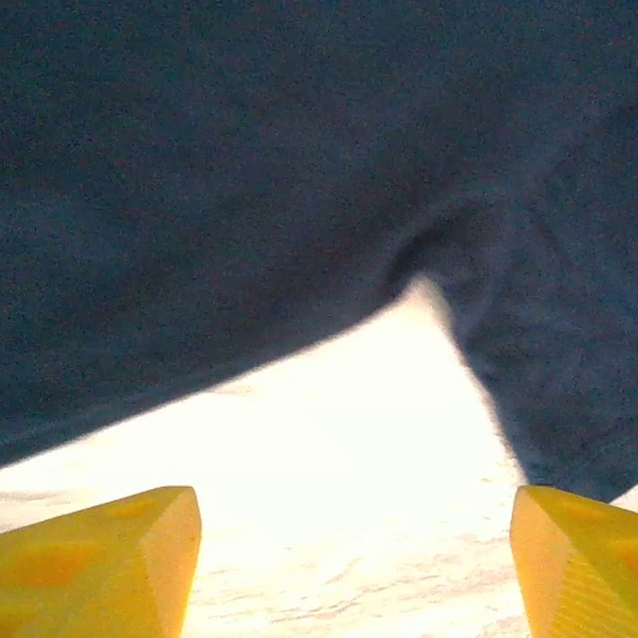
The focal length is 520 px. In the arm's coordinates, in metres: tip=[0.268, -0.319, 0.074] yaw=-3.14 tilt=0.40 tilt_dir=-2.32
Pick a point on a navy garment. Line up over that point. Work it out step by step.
Navy garment: pixel (172, 193)
Spot straight below the gripper: (302, 420)
Gap right in the image ≈ -0.030 m
Gap up in the image ≈ 0.059 m
Image right, in the arm's axes = (cos(yaw), sin(yaw)) = (cos(-3.14), sin(-3.14)) = (-1.000, -0.002)
Image up, in the arm's axes = (-sin(yaw), cos(yaw)) = (0.002, -1.000)
Move = gap right · image right + gap up · image up = -0.030 · (-1.000, -0.002) + 0.059 · (0.002, -1.000) = (0.030, -0.059) m
Target = tip + move = (0.268, -0.319) + (0.030, -0.059) = (0.298, -0.378) m
Length of the move = √(0.030² + (-0.059)²) = 0.066 m
Lined up already (within 0.02 m)? 0.066 ≥ 0.02, so no
